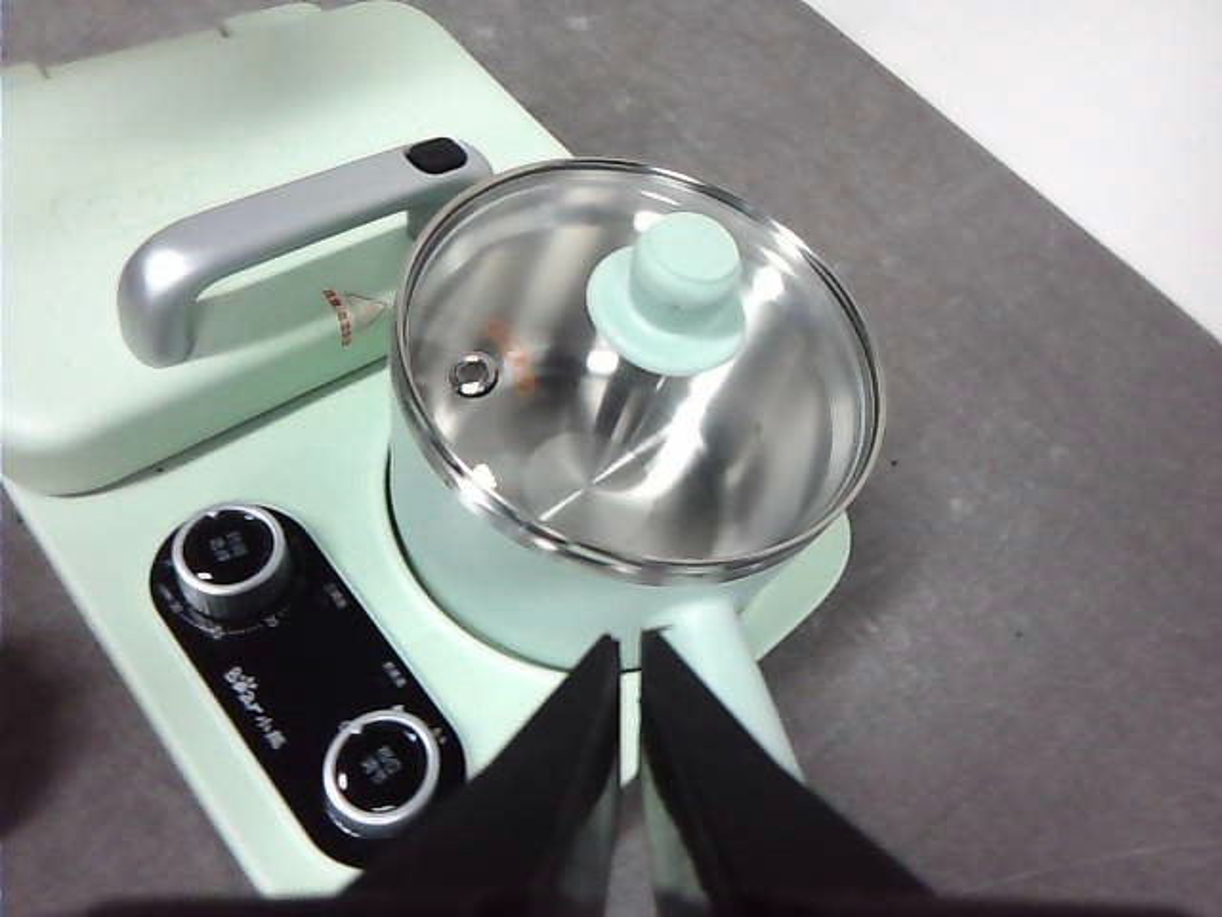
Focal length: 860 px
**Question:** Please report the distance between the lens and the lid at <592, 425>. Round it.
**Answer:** Looks like 13 in.

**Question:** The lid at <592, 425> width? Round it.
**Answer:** 6 in

